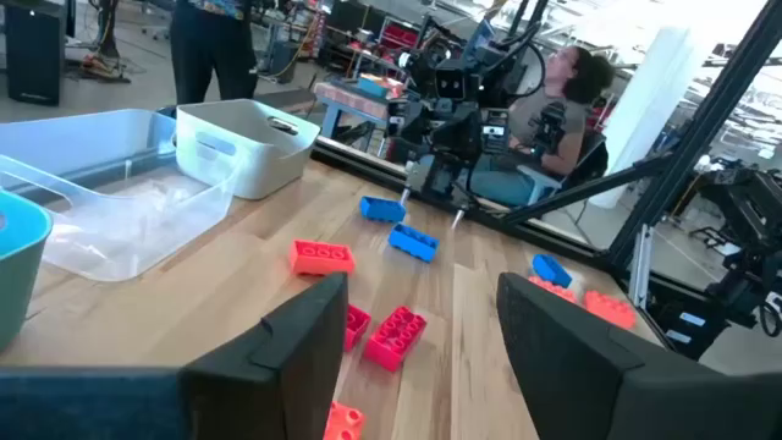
### which one's closer to the fingertips, the blue block seen at (408, 240) or the orange block seen at (346, 417)?
[1] the blue block [2] the orange block
[2] the orange block

### Destination is the red block seen at (392, 341). Moving the blue block seen at (408, 240) there: closer to the camera or farther from the camera?
[1] farther [2] closer
[2] closer

### To get the red block seen at (392, 341) onto the orange block seen at (346, 417), is the required image direction down or up?
[1] down [2] up
[1] down

### Hey, are your fingertips off to the left of the red block seen at (392, 341)?
[1] Yes [2] No
[2] No

